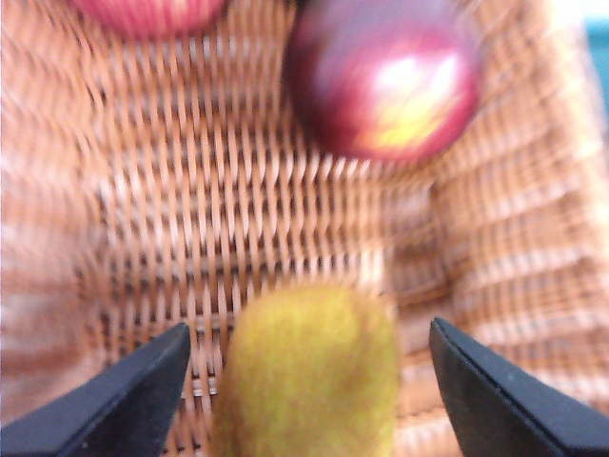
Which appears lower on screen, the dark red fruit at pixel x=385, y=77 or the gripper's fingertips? The gripper's fingertips.
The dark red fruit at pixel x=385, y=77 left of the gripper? Nope.
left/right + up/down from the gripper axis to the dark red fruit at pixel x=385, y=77 Right 0.021 m, then up 0.068 m.
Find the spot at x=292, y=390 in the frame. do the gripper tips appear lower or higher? Higher.
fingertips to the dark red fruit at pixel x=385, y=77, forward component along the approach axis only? Approximately 0.032 m.
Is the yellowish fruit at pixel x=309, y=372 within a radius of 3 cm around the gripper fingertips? Yep.
